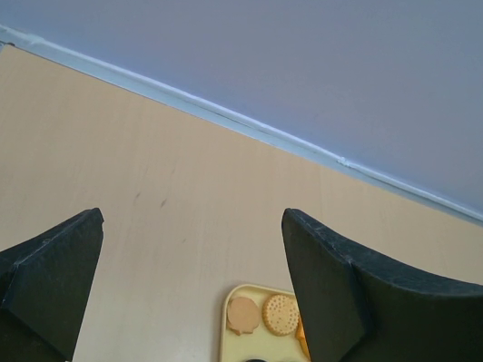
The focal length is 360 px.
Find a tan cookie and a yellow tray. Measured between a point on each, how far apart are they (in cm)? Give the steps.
Tan cookie: pixel (280, 308), depth ≈ 43.7 cm
Yellow tray: pixel (261, 344), depth ≈ 41.5 cm
Gap across the image ≈ 4.5 cm
Depth gap = 43.7 - 41.5 = 2.2 cm
Total distance = sqrt(gap across the image^2 + depth gap^2) = sqrt(4.5^2 + 2.2^2) = 5.0 cm
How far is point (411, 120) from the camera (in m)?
0.550
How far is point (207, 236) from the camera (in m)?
0.453
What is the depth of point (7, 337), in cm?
8.1
